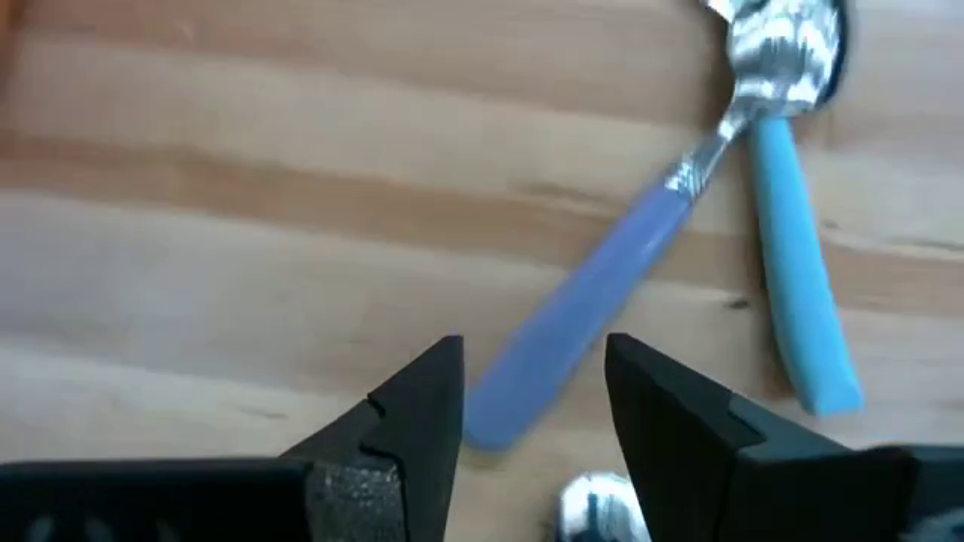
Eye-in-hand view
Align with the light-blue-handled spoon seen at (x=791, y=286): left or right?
Right.
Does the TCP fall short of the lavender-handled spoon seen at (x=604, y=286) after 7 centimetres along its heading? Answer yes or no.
No.
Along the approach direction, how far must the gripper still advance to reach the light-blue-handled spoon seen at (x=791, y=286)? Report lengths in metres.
0.029 metres.
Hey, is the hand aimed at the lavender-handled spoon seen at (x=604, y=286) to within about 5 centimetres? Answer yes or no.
Yes.
